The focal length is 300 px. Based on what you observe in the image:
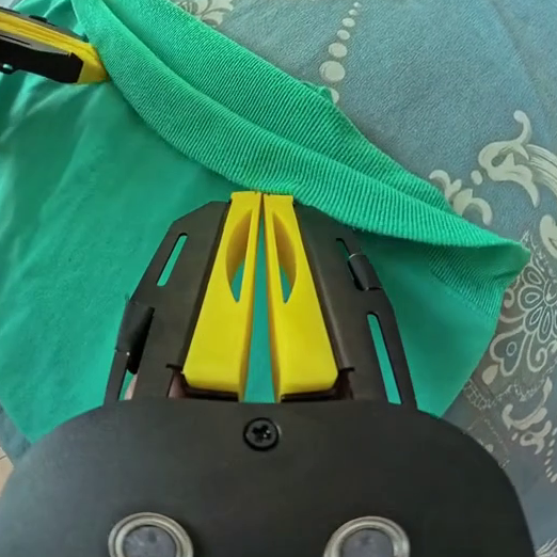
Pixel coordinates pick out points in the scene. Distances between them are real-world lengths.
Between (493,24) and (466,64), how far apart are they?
0.238 feet

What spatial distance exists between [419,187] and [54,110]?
1.009 ft

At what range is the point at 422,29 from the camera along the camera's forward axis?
0.179m

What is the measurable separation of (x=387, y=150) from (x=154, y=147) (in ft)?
0.564

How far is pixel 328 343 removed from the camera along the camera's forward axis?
0.074 metres

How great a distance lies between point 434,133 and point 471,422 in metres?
0.219

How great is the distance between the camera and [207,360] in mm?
69

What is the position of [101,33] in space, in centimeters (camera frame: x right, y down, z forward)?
(-15.7, -20.6, 17.2)

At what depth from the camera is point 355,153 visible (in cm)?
17.8

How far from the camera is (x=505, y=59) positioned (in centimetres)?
17.2

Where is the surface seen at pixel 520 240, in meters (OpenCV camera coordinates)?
(0.184, -0.017, 0.187)

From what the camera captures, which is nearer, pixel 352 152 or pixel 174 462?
pixel 174 462

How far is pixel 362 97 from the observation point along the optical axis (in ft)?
0.624

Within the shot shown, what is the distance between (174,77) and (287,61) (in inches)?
3.58

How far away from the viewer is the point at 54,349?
20.3 centimetres

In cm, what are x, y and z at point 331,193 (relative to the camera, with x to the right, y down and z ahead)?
(3.3, -5.1, 17.6)

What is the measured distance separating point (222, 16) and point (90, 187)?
19.1cm

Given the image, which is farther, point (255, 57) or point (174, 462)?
point (255, 57)

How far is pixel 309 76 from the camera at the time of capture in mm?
192

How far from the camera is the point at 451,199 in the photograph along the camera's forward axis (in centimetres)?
19.0

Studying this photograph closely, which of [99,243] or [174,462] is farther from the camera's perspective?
[99,243]
